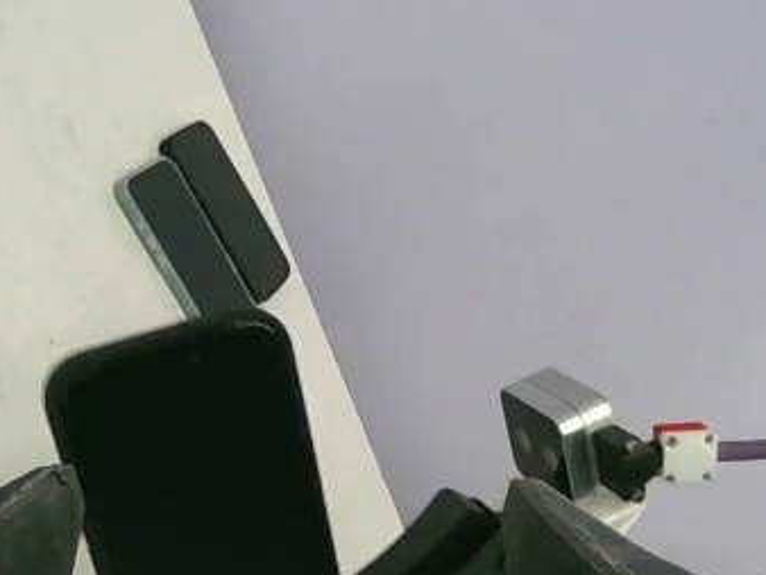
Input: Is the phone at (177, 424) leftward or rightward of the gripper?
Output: left
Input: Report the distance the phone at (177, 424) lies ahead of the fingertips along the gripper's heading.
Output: 7.3 centimeters
